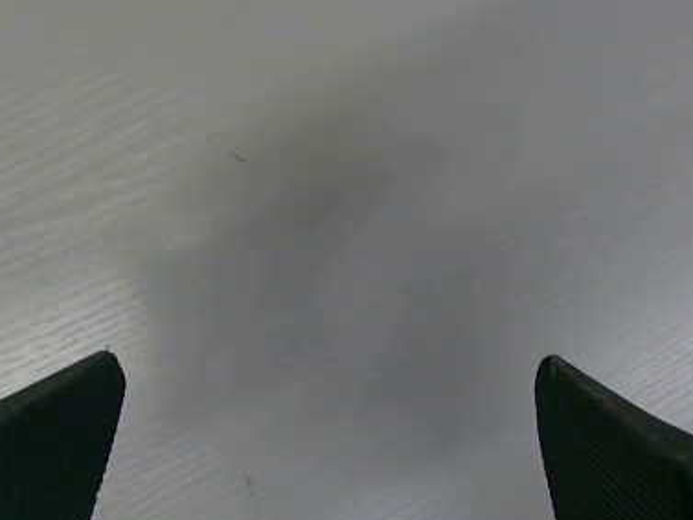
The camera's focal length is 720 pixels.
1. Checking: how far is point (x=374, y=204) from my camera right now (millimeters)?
269 mm
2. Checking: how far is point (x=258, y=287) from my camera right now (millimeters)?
264 mm
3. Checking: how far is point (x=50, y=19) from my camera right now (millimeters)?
251 mm
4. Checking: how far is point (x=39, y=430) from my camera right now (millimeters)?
110 mm
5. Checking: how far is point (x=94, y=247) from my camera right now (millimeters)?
255 mm
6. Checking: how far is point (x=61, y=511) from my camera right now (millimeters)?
117 mm
